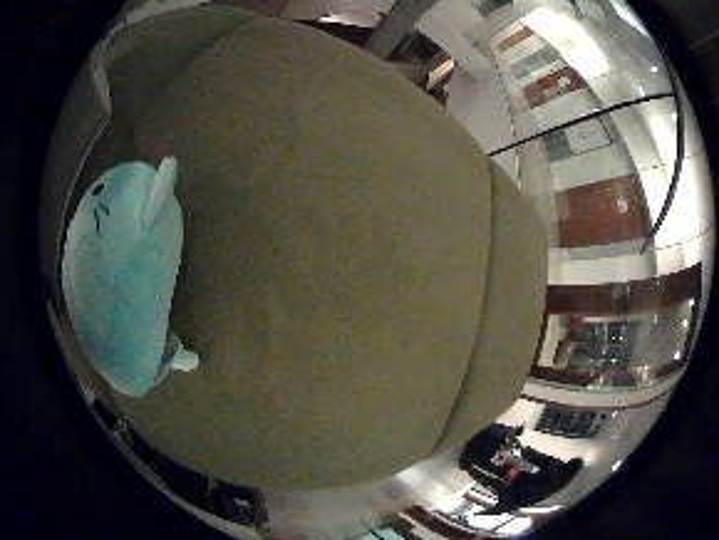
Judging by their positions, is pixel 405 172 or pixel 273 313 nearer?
pixel 273 313

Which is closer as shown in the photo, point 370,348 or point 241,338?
point 241,338

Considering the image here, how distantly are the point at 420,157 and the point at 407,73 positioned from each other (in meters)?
5.431

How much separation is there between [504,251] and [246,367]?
467 mm

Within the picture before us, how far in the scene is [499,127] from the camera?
1.783 m

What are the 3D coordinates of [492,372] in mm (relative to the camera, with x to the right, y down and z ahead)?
(285, 247, 339)

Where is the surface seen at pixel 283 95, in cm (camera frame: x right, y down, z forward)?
(-9.0, -18.5, 14.2)

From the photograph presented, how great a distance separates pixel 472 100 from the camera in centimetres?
227.7

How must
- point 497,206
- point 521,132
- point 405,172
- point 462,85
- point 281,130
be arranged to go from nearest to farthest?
1. point 281,130
2. point 405,172
3. point 497,206
4. point 521,132
5. point 462,85

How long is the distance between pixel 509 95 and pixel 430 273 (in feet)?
13.227

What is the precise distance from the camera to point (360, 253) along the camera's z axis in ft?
0.631

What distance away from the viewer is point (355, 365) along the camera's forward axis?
196 millimetres

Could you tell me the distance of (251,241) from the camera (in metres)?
0.148

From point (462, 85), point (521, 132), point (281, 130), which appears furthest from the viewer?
point (462, 85)

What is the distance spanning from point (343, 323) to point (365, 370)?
6.5 cm

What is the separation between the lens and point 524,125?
1461mm

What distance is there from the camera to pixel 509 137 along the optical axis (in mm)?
1650

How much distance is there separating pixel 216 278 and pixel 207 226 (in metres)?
0.044

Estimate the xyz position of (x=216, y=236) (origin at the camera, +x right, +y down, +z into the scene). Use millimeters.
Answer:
(-120, -22, 134)

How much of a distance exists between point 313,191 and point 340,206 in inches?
1.22

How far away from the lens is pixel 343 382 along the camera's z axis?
0.191m

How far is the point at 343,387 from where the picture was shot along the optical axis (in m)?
0.192

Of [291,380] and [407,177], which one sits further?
[407,177]
